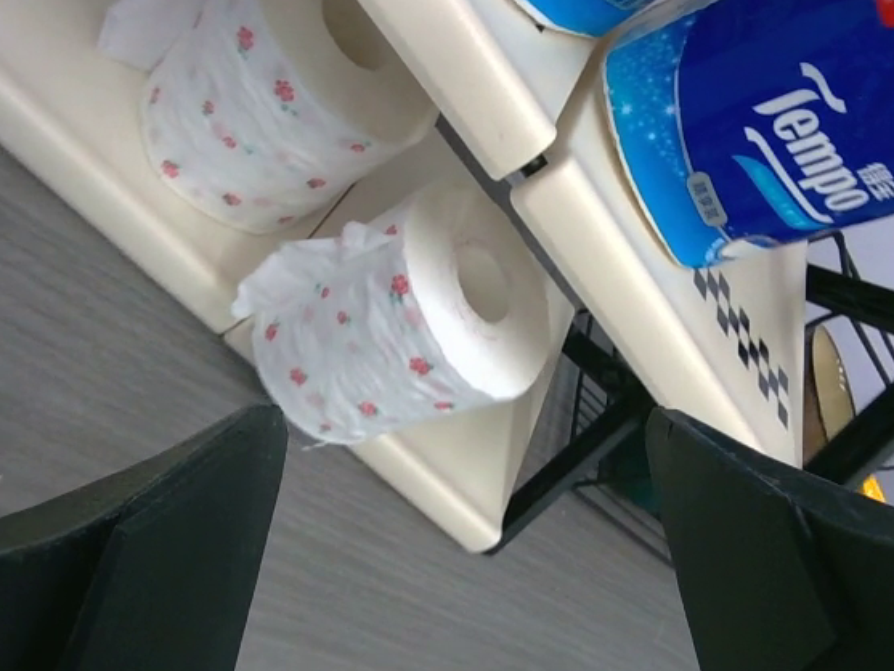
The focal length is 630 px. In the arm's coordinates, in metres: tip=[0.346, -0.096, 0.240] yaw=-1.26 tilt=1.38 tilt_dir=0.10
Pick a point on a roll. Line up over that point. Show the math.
Roll: pixel (408, 320)
Spot straight below the gripper: (105, 517)
Error right in the image ≈ 0.054 m
Error up in the image ≈ 0.073 m
Image right, in the arm's axes = (cos(yaw), sin(yaw)) = (cos(-1.26), sin(-1.26)) = (0.306, -0.952)
Image up, in the arm's axes = (-sin(yaw), cos(yaw)) = (0.952, 0.306)
Move = error right · image right + error up · image up = 0.054 · (0.306, -0.952) + 0.073 · (0.952, 0.306) = (0.086, -0.029) m
New position = tip + move = (0.346, -0.096) + (0.086, -0.029) = (0.432, -0.125) m
Distance to move = √(0.086² + (-0.029)²) = 0.091 m
Lined up before the move (within 0.02 m)? 0.091 ≥ 0.02, so no
